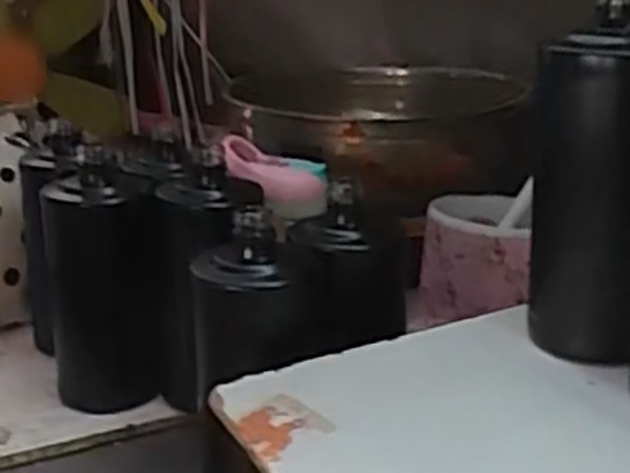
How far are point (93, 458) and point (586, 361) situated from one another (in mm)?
355

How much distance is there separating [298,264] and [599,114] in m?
0.214

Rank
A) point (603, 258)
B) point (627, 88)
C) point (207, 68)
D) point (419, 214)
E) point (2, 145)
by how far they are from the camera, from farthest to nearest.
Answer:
point (207, 68) > point (419, 214) > point (2, 145) > point (603, 258) > point (627, 88)

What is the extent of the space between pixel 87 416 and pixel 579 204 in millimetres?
392

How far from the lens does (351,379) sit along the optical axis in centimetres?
49.1

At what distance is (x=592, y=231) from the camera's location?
496mm

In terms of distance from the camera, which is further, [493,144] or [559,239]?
[493,144]

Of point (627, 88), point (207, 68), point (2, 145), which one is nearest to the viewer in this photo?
point (627, 88)

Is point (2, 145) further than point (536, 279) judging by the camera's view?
Yes

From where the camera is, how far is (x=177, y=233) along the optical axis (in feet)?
2.078

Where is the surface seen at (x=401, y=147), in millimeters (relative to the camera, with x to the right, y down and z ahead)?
(76, -79, 807)

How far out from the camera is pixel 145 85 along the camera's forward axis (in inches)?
47.09

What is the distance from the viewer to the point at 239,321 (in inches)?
24.90

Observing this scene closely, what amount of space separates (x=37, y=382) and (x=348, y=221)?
305mm

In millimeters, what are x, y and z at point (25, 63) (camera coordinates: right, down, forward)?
(-343, -204, 1077)

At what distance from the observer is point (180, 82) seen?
41.59 inches

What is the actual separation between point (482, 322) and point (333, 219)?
0.119 metres

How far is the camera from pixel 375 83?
1052mm

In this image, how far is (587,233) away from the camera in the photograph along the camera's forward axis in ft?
1.636

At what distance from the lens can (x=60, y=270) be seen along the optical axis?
2.310 ft

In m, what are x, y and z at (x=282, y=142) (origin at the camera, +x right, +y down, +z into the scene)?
(-0.029, -0.085, 0.823)

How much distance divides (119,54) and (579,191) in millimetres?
795

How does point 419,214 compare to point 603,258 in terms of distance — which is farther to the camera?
point 419,214
